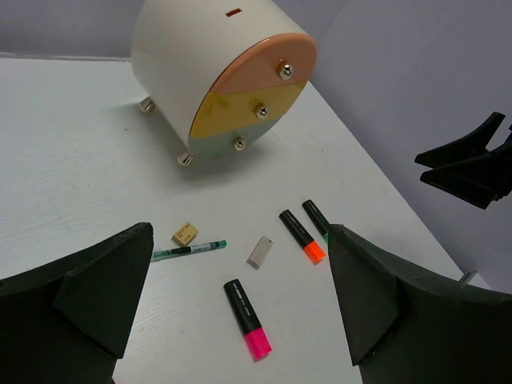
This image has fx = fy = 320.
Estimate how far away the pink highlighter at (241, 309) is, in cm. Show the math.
True span ≈ 10.4 cm
Edge pixels: (229, 282), (263, 356)
Span in the image = √((263 - 229)² + (356 - 282)²) = 81 px
Distance = focal length × true span / span in the image = 320 × 10.4 / 81 = 41.1 cm
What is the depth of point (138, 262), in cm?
13.1
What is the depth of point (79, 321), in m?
0.087
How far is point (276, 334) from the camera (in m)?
0.440
